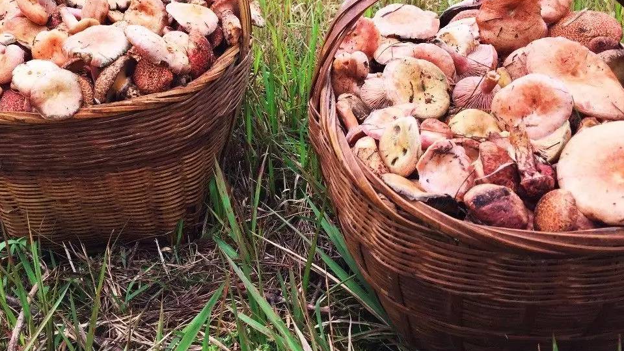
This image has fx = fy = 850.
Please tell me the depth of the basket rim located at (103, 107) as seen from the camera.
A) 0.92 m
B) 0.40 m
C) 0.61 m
A) 0.92 m
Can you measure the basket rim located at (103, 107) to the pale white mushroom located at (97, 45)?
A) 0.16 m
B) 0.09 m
B) 0.09 m
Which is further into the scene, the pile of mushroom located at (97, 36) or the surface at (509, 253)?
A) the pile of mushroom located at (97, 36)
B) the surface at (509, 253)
A) the pile of mushroom located at (97, 36)
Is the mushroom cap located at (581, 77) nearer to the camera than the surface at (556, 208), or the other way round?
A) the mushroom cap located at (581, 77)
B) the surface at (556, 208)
B) the surface at (556, 208)
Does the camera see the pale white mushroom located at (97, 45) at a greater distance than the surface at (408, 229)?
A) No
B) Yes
B) Yes
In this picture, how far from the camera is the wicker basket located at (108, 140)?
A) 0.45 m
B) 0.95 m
B) 0.95 m
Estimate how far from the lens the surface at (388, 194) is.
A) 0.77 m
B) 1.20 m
A) 0.77 m
